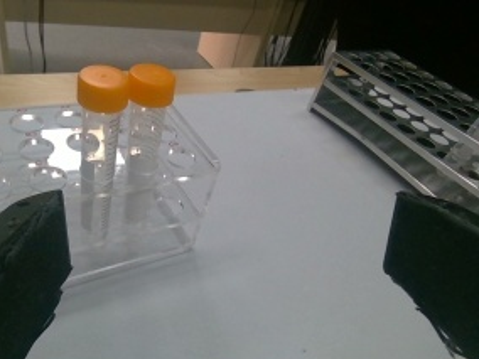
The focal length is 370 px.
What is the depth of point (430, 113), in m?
0.32
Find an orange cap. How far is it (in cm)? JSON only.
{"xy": [103, 91], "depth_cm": 14.2}
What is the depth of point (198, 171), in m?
0.20
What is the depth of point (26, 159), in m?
0.18
